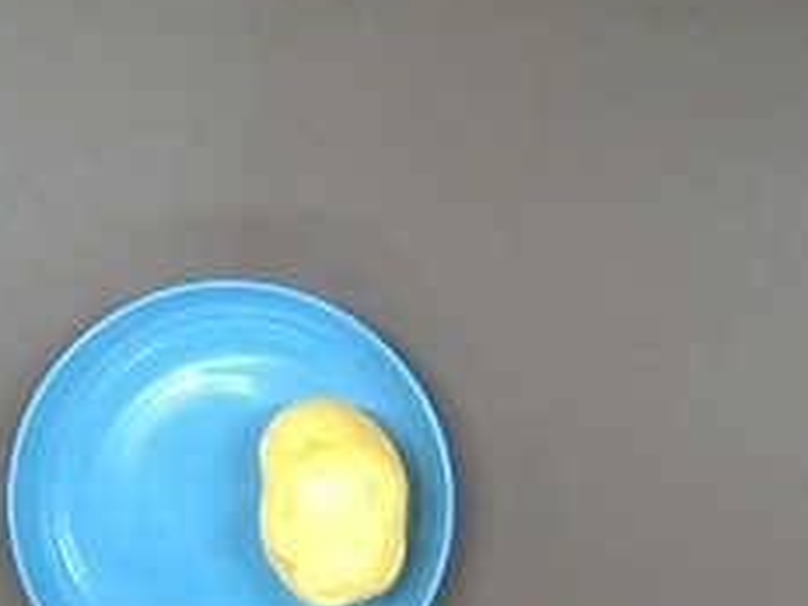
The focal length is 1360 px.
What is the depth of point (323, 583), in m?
0.536
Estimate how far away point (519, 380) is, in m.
0.619
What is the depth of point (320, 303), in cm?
60.2
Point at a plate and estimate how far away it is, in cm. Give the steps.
Location: (131, 488)
Endpoints: (8, 502), (452, 502)
Size in the image = 452 - 8 = 444 px
True size ≈ 20.0 cm
Depth = focal length · true size / size in the image = 1360 · 20.0 / 444 = 61.3 cm
